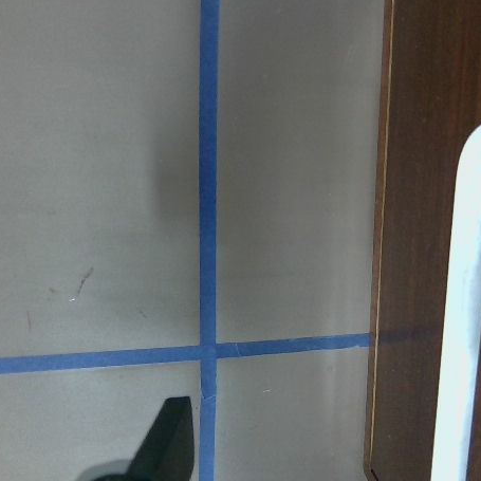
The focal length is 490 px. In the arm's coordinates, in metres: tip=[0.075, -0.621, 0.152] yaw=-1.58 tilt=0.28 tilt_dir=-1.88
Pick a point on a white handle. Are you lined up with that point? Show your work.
White handle: pixel (470, 291)
Going straight down, the gripper lands at: (256, 275)
Offset right in the picture: about 0.046 m
Offset up in the picture: about 0.034 m, after correcting for the viewing angle (in raw pixels, the point is below the landing spot)
Picture right, in the arm's axes = (cos(yaw), sin(yaw)) = (cos(-1.58), sin(-1.58)) = (-0.009, -1.000)
Picture up, in the arm's axes = (-sin(yaw), cos(yaw)) = (1.000, -0.009)
Move = offset right * picture right + offset up * picture up = 0.046 * (-0.009, -1.000) + 0.034 * (1.000, -0.009) = (0.034, -0.046) m
Target = tip + move = (0.075, -0.621) + (0.034, -0.046) = (0.109, -0.667) m
Length of the move = sqrt(0.034^2 + (-0.046)^2) = 0.057 m
Lined up (within 0.02 m)? 0.057 >= 0.02, so no
